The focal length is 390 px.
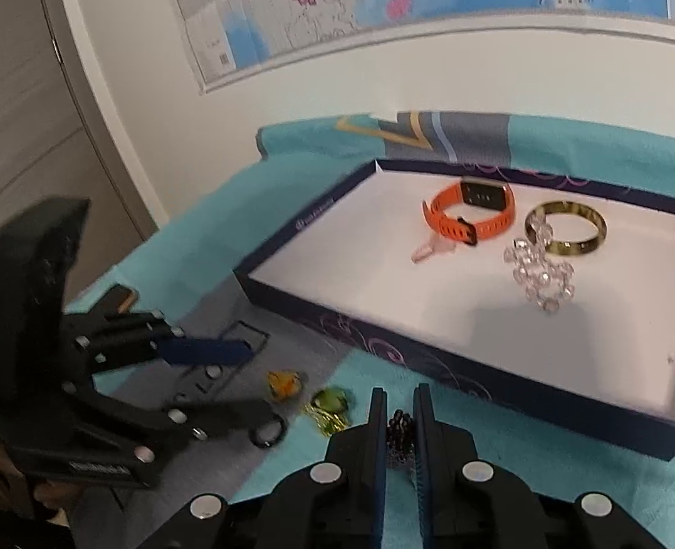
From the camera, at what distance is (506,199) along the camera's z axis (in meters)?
0.272

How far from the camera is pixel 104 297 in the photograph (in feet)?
1.325

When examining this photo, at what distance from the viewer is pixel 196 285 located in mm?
355

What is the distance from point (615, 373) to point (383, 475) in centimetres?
14.6

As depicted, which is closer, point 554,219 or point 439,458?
point 439,458

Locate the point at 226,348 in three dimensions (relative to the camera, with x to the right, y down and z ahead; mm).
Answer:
(-69, 44, 228)

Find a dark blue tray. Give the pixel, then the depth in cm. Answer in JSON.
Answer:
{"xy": [457, 372], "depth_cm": 16.9}

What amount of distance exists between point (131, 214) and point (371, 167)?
1275mm

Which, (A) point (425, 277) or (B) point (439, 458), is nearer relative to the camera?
(B) point (439, 458)

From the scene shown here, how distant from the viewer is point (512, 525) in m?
0.054

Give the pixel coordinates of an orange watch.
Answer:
(470, 213)

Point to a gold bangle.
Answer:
(566, 228)

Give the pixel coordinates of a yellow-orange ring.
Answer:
[286, 381]

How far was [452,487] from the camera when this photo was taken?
0.071 metres

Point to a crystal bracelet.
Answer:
(542, 272)

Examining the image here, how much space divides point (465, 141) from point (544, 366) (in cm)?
29.1

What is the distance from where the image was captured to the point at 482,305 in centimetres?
21.9

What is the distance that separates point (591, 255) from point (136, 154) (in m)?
1.478

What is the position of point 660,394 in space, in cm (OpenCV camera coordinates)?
(15.5, 5.6, 13.0)

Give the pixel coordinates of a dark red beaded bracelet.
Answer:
[400, 435]

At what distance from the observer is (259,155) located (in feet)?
2.368

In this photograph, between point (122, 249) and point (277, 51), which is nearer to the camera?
point (277, 51)

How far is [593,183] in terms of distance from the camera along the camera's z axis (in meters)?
0.234
